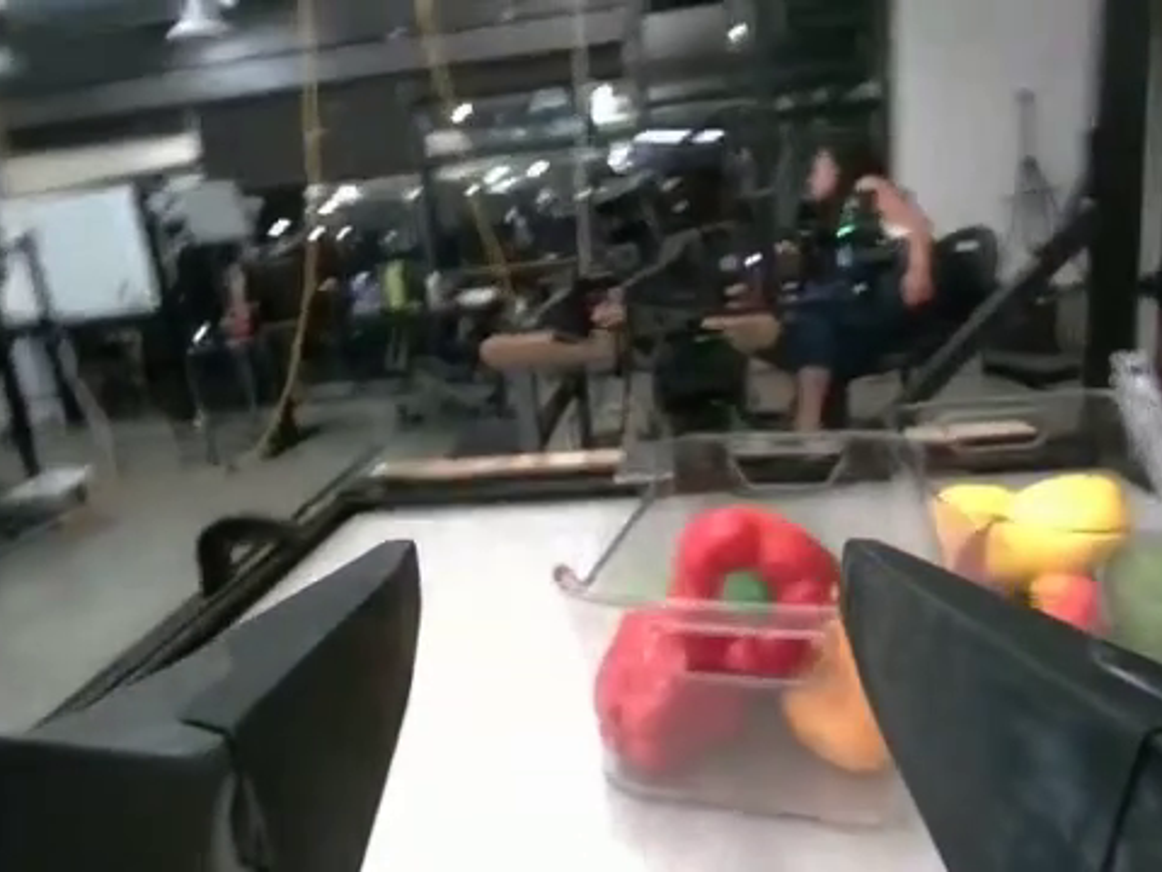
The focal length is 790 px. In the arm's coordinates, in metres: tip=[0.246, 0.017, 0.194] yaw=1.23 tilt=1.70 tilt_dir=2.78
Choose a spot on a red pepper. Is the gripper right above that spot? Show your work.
Red pepper: pixel (671, 713)
Spot straight below the gripper: below the picture
Error right in the picture ≈ 0.025 m
Error up in the picture ≈ 0.203 m
Picture right, in the arm's axes = (cos(yaw), sin(yaw)) = (cos(1.23), sin(1.23)) = (0.334, 0.942)
Picture up, in the arm's axes = (-sin(yaw), cos(yaw)) = (-0.942, 0.334)
Move = error right × picture right + error up × picture up = 0.025 × (0.334, 0.942) + 0.203 × (-0.942, 0.334) = (-0.183, 0.091) m
New position = tip + move = (0.246, 0.017) + (-0.183, 0.091) = (0.063, 0.108) m
Length of the move = √((-0.183)² + 0.091²) = 0.204 m
Lined up (within 0.02 m)? 0.204 ≥ 0.02, so no
